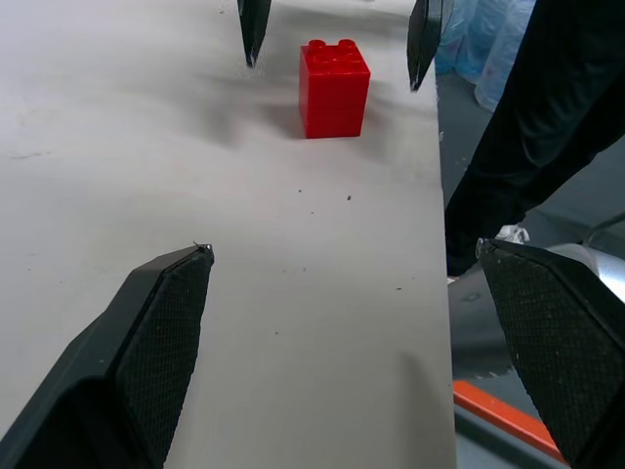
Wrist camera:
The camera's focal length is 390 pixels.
In terms of distance to the camera, between the surface at 305,274 and the surface at 375,205 the larger belongs to the surface at 375,205.
The z-distance from the camera to the red cube @ 334,87 is 7.6 inches.
The surface at 263,207 sits 7.5 inches from the camera.
Along the camera's viewing axis, the surface at 402,150 is 8.8 inches out.
